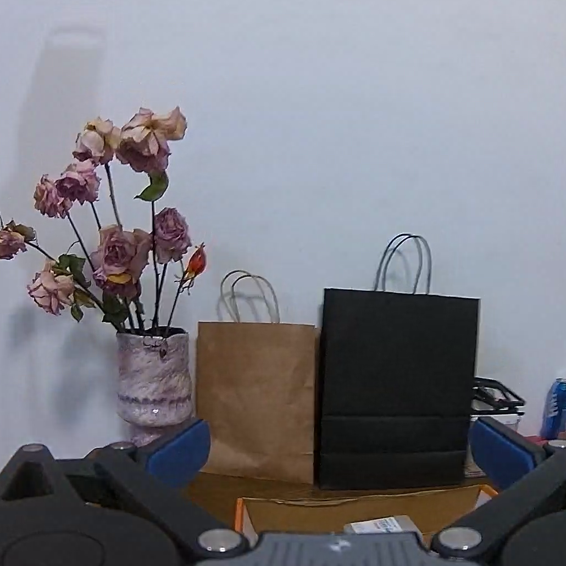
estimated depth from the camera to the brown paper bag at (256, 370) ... 26.1 inches
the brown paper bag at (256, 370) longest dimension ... 13.7 inches
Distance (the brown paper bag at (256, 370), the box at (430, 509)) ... 13.8 inches
